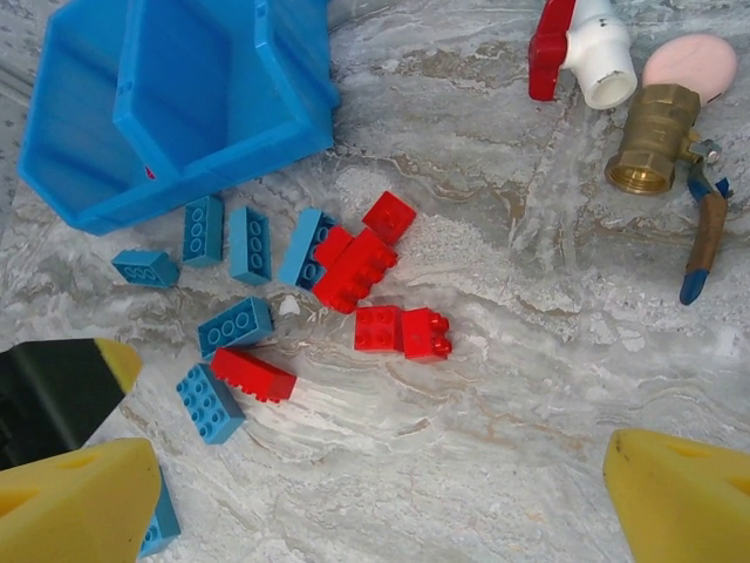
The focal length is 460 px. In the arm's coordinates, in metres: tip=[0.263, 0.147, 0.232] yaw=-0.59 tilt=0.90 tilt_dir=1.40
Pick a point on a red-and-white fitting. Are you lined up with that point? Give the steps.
Red-and-white fitting: at (574, 48)
Going straight down, the gripper lands at: (546, 448)
Offset right in the image ≈ 0.059 m
Offset up in the image ≈ 0.246 m
Image right, in the arm's axes = (cos(yaw), sin(yaw)) = (cos(-0.59), sin(-0.59)) = (0.831, -0.556)
Image up, in the arm's axes = (-sin(yaw), cos(yaw)) = (0.556, 0.831)
Move = offset right · image right + offset up · image up = 0.059 · (0.831, -0.556) + 0.246 · (0.556, 0.831) = (0.186, 0.172) m
Goal = tip + move = (0.263, 0.147) + (0.186, 0.172) = (0.449, 0.319) m
Distance to move = √(0.186² + 0.172²) = 0.253 m
Lined up (within 0.02 m)? 0.253 ≥ 0.02, so no
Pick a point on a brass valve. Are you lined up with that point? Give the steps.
Brass valve: at (653, 140)
Going straight down, the gripper lands at: (546, 448)
Offset right in the image ≈ 0.088 m
Offset up in the image ≈ 0.166 m
Image right, in the arm's axes = (cos(yaw), sin(yaw)) = (cos(-0.59), sin(-0.59)) = (0.831, -0.556)
Image up, in the arm's axes = (-sin(yaw), cos(yaw)) = (0.556, 0.831)
Move = offset right · image right + offset up · image up = 0.088 · (0.831, -0.556) + 0.166 · (0.556, 0.831) = (0.165, 0.089) m
Goal = tip + move = (0.263, 0.147) + (0.165, 0.089) = (0.428, 0.236) m
Distance to move = √(0.165² + 0.089²) = 0.187 m
Lined up (within 0.02 m)? 0.187 ≥ 0.02, so no
